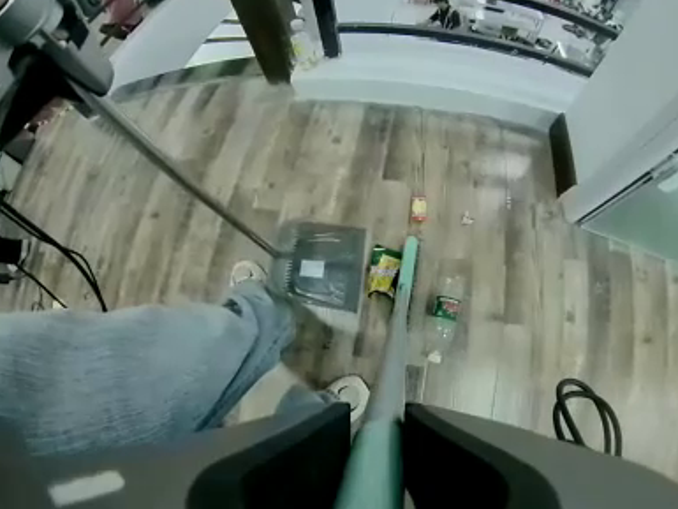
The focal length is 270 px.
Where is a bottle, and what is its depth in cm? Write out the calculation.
Position in the image: (451, 287)
Endpoints: (431, 362), (454, 275)
Size in pixels = √((454 - 431)² + (362 - 275)²) = 90 px
Actual size ≈ 26.9 cm
Distance from the camera = focal length × actual size / size in pixels = 270 × 26.9 / 90 = 80.7 cm
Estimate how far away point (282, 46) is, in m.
0.801
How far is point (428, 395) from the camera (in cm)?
72.7
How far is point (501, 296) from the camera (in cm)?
78.1
